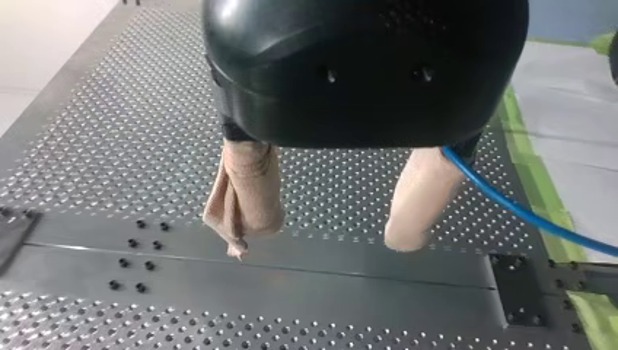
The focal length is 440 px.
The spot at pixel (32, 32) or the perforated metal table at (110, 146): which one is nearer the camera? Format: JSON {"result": "perforated metal table at (110, 146)"}
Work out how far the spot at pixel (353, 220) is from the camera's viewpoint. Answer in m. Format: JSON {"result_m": 0.599}
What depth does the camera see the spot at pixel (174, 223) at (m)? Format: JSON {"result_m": 0.571}
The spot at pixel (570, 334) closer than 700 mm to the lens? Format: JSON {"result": true}
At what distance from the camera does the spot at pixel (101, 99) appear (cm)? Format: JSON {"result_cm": 74.5}
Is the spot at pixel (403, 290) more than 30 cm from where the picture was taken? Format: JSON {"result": true}
